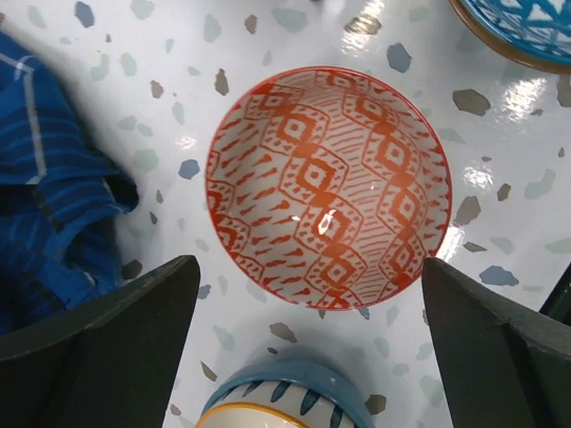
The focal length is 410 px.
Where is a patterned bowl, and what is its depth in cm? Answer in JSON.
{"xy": [329, 191], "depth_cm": 23.7}
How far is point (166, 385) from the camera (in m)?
0.12
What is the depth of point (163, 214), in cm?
27.6
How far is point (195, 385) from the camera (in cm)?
30.7
